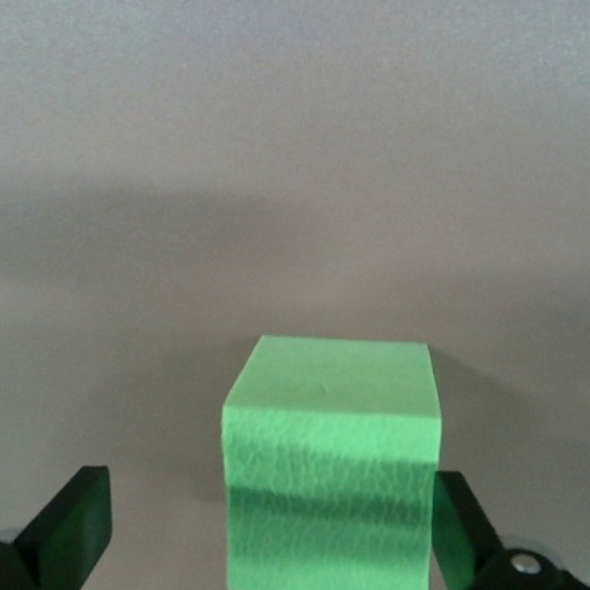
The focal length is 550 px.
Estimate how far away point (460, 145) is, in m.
0.174
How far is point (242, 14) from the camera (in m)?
0.169
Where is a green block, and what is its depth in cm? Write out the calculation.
Pixel: (333, 422)
Edges: (225, 465), (431, 477)
Apparent size = sqrt((431 - 225)**2 + (477 - 465)**2) = 206 px
Real size ~ 5.3 cm
Distance = focal length * real size / apparent size = 550 * 5.3 / 206 = 14.2 cm
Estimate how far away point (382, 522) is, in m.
0.143
